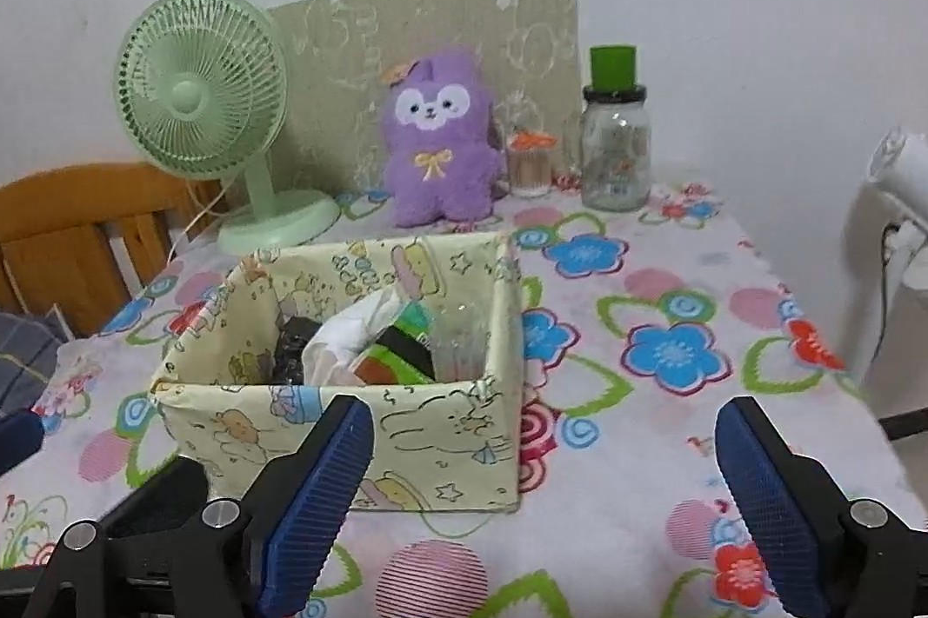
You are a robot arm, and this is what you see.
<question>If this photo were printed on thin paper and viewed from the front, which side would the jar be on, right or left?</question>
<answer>right</answer>
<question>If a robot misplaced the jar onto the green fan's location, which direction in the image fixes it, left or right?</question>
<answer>right</answer>
